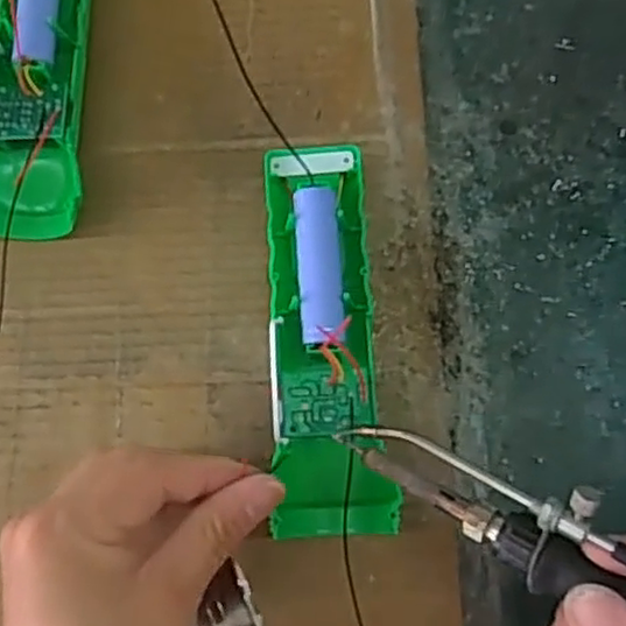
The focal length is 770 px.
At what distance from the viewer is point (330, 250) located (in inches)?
12.29

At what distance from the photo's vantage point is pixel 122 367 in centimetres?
33.3

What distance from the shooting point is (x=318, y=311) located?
12.07 inches

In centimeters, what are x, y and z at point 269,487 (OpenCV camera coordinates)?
(-1.5, 6.1, 27.4)

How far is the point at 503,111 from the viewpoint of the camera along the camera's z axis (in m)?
0.35

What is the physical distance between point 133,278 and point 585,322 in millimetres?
198

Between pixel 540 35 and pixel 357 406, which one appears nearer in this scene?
pixel 357 406

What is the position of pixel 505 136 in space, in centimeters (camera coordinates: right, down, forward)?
(8.7, -8.0, 34.7)

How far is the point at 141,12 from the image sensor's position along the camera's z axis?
0.35m

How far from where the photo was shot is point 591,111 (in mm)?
345

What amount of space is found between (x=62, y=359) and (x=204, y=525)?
0.11 m

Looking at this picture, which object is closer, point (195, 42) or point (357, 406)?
point (357, 406)

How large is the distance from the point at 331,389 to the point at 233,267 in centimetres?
7.3

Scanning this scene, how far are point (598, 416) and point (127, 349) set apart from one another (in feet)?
0.66

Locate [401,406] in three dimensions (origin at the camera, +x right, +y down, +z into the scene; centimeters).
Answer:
(3.7, 3.9, 32.9)

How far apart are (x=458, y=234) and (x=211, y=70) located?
0.14 meters

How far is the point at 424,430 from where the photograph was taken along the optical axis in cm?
32.7

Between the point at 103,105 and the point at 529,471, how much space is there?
24.9 cm

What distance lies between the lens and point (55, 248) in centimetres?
34.1

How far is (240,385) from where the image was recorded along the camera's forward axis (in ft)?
1.09
